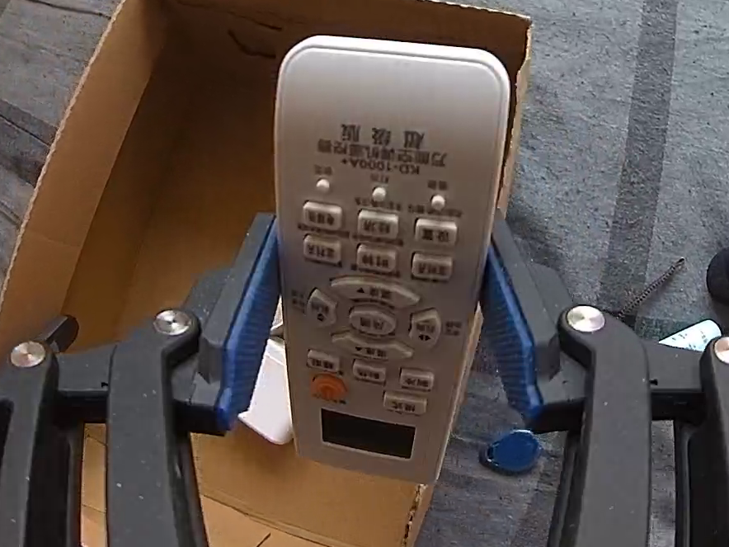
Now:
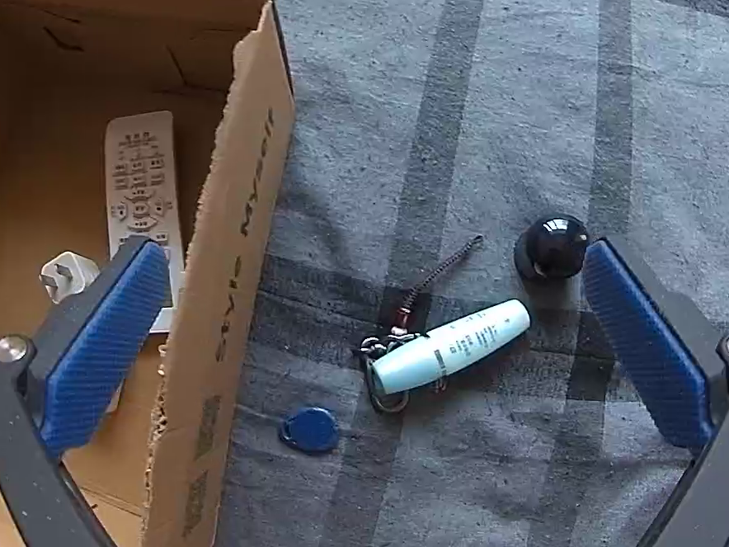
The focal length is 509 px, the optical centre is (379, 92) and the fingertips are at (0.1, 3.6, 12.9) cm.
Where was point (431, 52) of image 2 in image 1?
[634, 74]
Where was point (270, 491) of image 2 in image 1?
[464, 512]
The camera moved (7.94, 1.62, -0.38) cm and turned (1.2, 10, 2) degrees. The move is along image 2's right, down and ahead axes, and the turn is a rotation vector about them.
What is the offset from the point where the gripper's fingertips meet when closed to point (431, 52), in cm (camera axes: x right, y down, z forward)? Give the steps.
Same point in image 1: (634, 74)
Lens distortion: too large to triangulate
Depth by eye: about 33.9 cm
Right of the camera = (x - centre x) * depth / focal length = (431 - 379) * 33.9 / 509 = 3.5 cm
Down from the camera = (y - centre y) * depth / focal length = (52 - 92) * 33.9 / 509 = -2.7 cm
From the fingertips = (right, down, depth) - fingertips = (3.5, -2.7, 33.9) - (0.1, 3.6, 12.9) = (3.4, -6.3, 21.0) cm
Would closing now pinch that exact spot? no
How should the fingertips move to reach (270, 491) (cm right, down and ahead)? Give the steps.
Same point in image 1: (464, 512)
Lens distortion: too large to triangulate
Depth by eye: about 21.4 cm
Right of the camera: about -6.1 cm
Down from the camera: about 22.2 cm
From the fingertips = (right, down, depth) - fingertips = (-6.1, 22.2, 21.4) - (0.1, 3.6, 12.9) = (-6.2, 18.6, 8.5) cm
Would closing now pinch that exact spot? no
